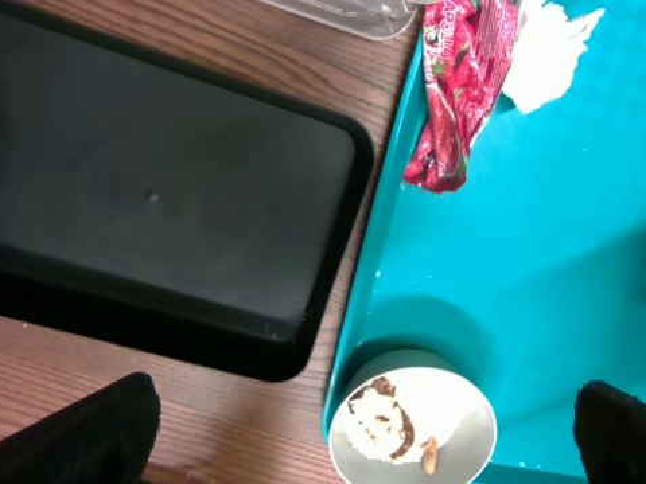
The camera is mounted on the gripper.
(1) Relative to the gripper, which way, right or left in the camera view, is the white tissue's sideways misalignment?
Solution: right
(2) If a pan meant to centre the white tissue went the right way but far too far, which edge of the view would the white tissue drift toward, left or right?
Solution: left
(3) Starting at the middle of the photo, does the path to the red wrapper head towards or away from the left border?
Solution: away from
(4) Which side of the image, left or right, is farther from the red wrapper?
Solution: left
